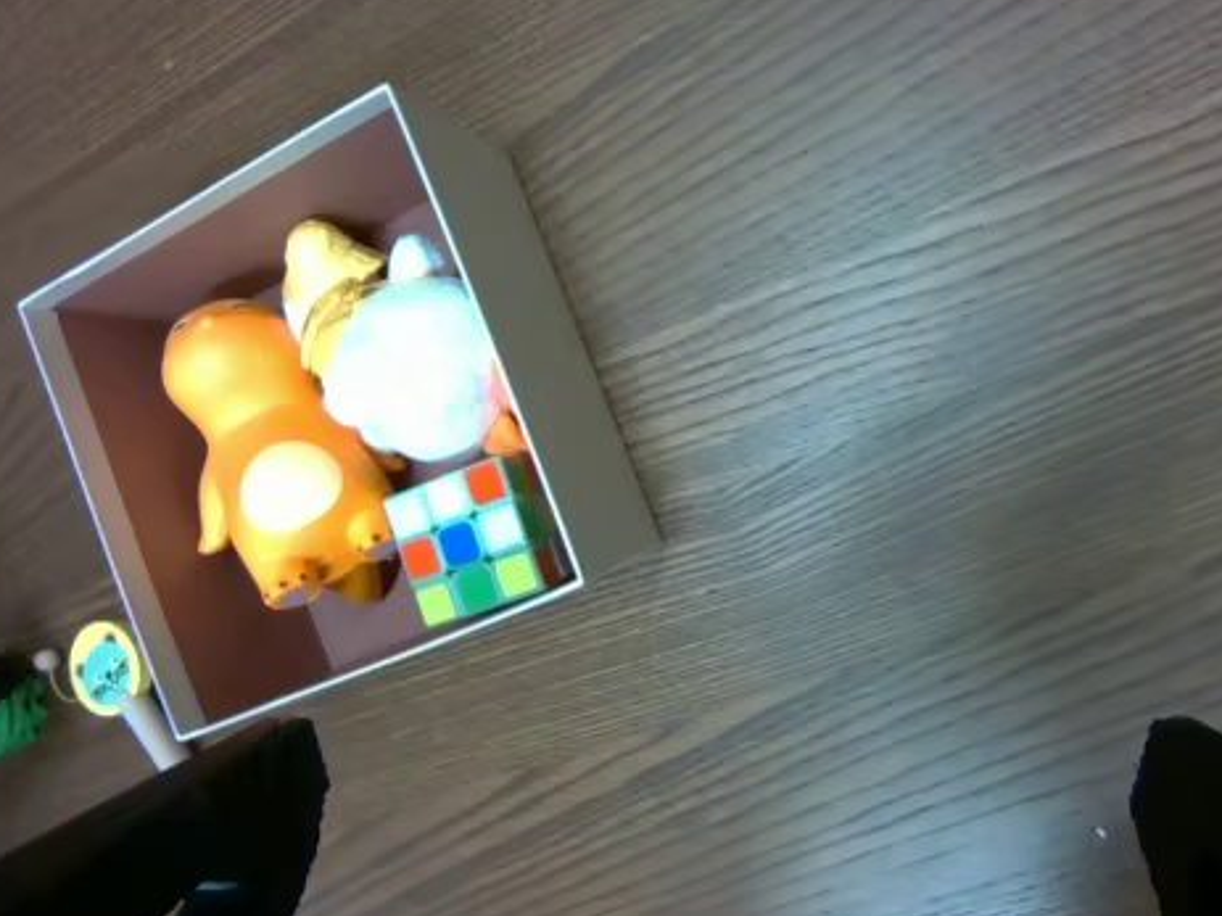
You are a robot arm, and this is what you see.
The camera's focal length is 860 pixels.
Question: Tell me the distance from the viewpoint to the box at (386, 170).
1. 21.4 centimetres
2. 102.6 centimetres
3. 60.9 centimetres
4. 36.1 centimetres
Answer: 4.

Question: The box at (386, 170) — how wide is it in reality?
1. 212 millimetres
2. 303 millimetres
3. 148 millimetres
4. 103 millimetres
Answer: 1.

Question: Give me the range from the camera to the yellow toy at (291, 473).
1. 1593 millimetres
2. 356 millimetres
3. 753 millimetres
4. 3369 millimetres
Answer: 2.

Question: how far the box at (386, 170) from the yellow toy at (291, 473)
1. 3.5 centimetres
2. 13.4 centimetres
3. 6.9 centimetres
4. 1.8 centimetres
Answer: 2.

